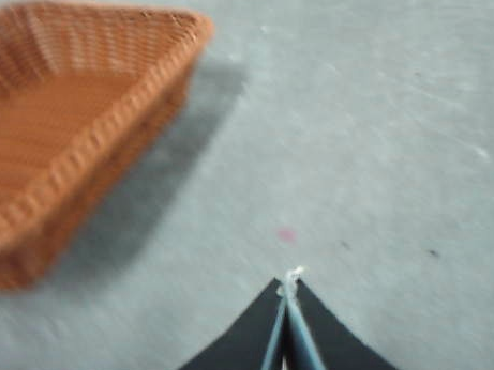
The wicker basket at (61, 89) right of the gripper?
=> no
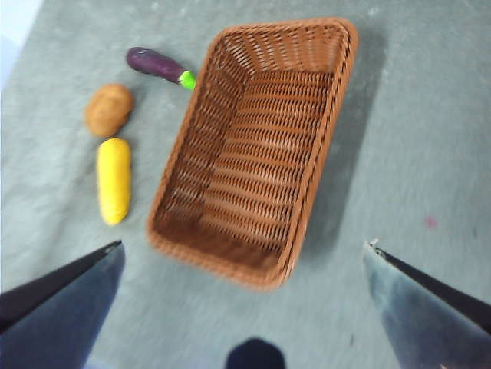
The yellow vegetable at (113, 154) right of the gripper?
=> no
